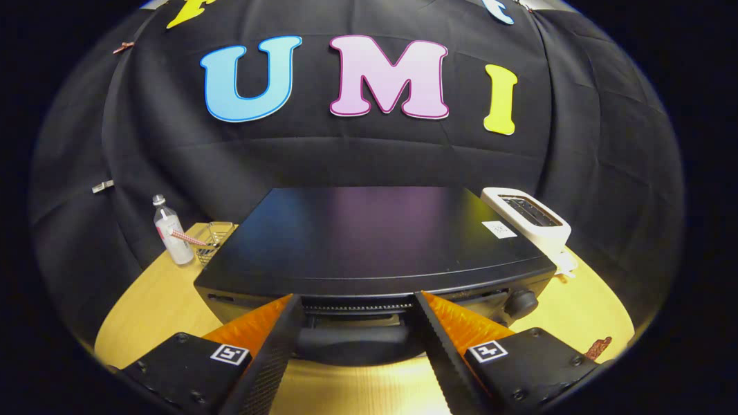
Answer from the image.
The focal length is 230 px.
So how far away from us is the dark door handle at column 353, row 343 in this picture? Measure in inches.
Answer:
~4.6 in.
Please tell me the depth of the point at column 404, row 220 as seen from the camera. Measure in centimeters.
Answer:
~24.2 cm.
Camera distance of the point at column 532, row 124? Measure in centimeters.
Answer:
~68.1 cm.
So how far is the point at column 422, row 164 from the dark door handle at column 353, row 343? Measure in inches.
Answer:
~25.5 in.
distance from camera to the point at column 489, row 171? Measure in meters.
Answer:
~0.729 m.
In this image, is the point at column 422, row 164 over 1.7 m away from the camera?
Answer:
No.
